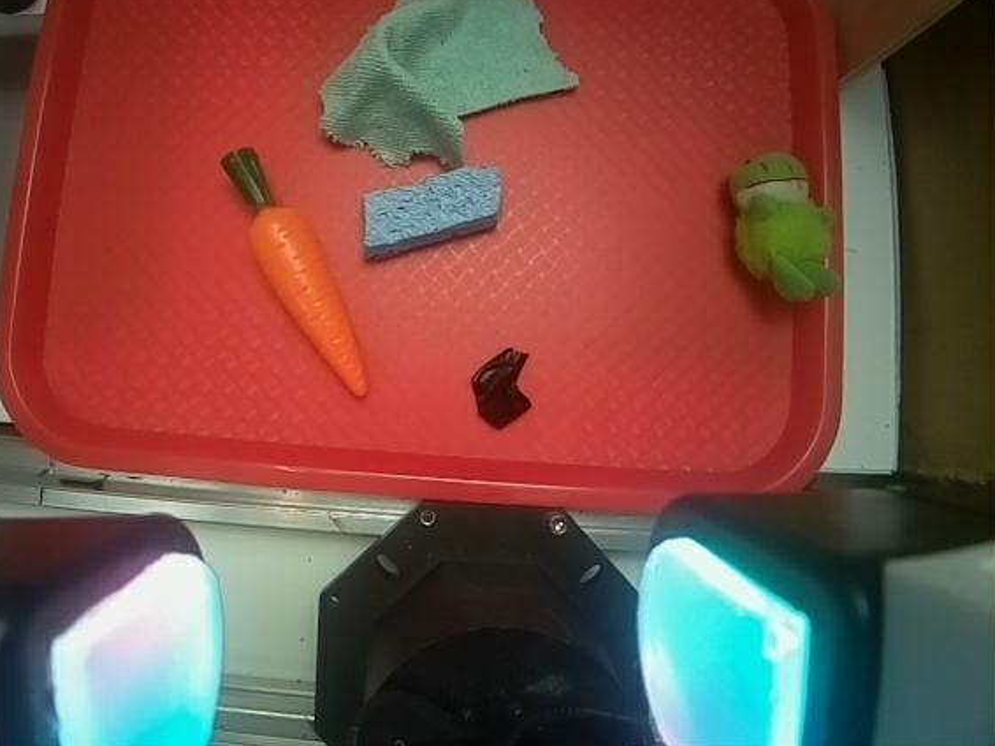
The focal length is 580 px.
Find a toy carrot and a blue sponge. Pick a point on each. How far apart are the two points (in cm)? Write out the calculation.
Toy carrot: pixel (305, 278), depth ~ 27.3 cm
Blue sponge: pixel (431, 212), depth ~ 27.0 cm
Difference in the image plane ~ 6.7 cm
Depth difference = 27.3 - 27.0 = 0.3 cm
Distance = sqrt(difference in the image plane**2 + depth difference**2) = sqrt(6.7**2 + 0.3**2) = 6.7 cm
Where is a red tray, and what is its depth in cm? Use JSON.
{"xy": [141, 431], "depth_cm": 28.2}
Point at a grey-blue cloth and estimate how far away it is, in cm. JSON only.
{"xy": [440, 65], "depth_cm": 29.3}
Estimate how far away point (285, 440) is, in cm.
28.2
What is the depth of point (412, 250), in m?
0.289
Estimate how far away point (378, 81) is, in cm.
26.8
